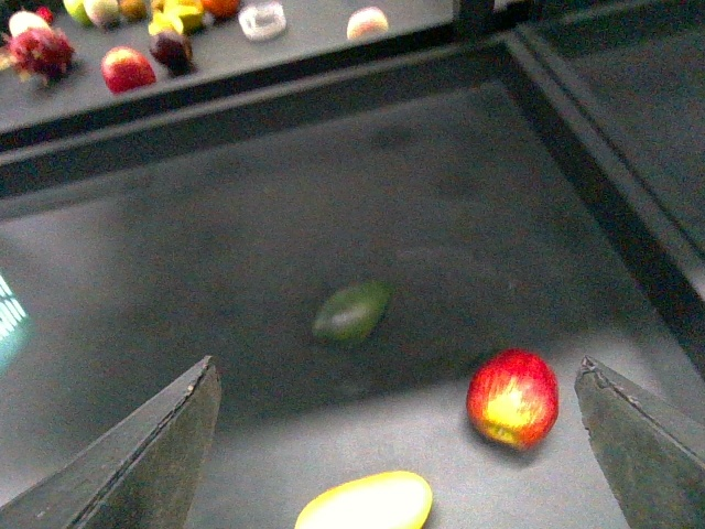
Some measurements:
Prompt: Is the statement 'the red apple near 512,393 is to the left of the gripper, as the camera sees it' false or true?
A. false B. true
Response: A

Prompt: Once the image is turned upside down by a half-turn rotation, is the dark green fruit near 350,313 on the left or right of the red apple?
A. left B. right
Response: B

